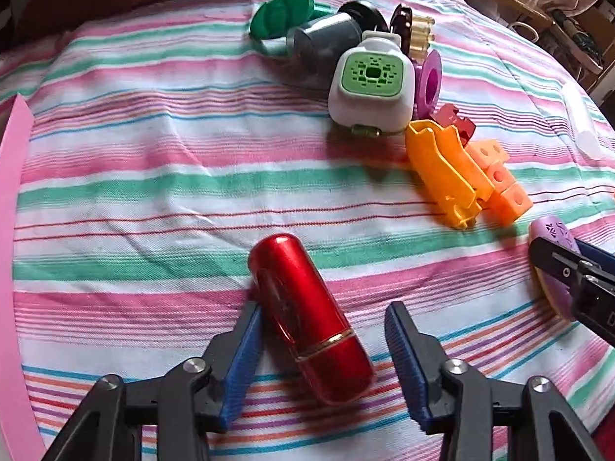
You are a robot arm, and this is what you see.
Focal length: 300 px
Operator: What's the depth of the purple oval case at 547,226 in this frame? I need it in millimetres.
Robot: 158 mm
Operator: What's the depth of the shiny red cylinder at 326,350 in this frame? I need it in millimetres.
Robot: 100 mm
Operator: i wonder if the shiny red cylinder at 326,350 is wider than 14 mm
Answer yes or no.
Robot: Yes
